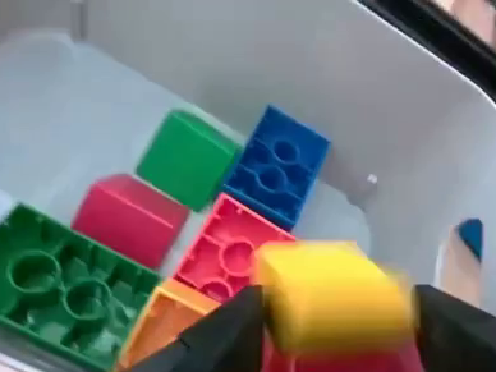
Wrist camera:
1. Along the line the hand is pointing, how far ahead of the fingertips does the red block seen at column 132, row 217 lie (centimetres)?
About 3.6 cm.
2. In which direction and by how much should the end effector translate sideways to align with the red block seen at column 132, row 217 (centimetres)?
Left by 6.6 cm.
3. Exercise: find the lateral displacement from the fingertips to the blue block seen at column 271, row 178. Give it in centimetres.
Left by 2.1 cm.
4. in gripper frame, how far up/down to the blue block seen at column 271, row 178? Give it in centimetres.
Up by 2.0 cm.
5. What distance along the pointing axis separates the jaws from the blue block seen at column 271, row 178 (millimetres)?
About 65 mm.
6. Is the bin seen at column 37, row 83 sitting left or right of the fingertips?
Left.
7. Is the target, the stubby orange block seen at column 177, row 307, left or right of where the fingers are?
Left.
